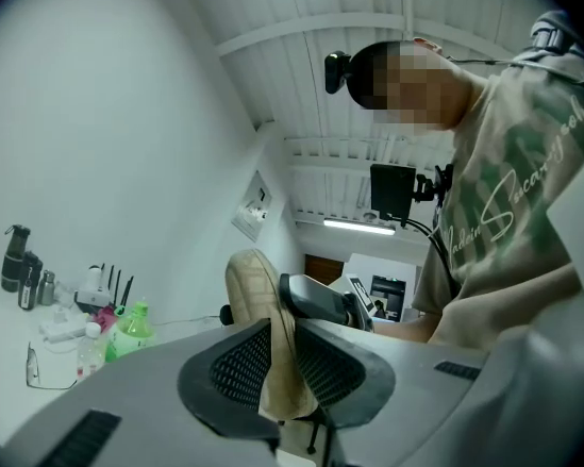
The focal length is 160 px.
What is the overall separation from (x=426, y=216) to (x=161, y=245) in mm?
3514

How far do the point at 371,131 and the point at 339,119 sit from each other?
359 millimetres

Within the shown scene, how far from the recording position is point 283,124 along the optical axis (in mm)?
1713

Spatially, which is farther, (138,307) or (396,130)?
(396,130)

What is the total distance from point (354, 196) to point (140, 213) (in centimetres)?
269.2

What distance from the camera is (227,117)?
121.6 cm

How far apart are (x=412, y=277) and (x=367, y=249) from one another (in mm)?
1717

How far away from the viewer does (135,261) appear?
0.701 metres

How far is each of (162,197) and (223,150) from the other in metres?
0.698

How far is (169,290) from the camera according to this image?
0.920 meters

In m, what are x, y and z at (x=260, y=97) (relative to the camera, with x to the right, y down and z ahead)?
(-0.315, -1.461, 1.418)

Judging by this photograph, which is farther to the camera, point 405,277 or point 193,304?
point 405,277

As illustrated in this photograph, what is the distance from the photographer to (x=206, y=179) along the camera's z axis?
3.787 ft

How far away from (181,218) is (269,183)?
1.027 meters

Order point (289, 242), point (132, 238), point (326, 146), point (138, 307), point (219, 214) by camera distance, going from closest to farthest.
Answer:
point (138, 307) → point (132, 238) → point (219, 214) → point (326, 146) → point (289, 242)

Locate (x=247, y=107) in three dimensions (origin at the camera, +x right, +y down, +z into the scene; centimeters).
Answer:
(-45.2, -134.7, 144.1)

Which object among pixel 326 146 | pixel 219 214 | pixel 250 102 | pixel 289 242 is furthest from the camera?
pixel 289 242

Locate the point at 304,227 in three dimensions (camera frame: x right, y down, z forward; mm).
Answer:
(317, -160, 3976)

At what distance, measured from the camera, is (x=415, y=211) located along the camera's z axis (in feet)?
7.708

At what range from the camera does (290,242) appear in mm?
3596

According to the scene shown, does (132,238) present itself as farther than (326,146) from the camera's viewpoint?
No

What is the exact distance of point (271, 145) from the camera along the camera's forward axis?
5.430ft

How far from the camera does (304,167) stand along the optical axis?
6.848 ft
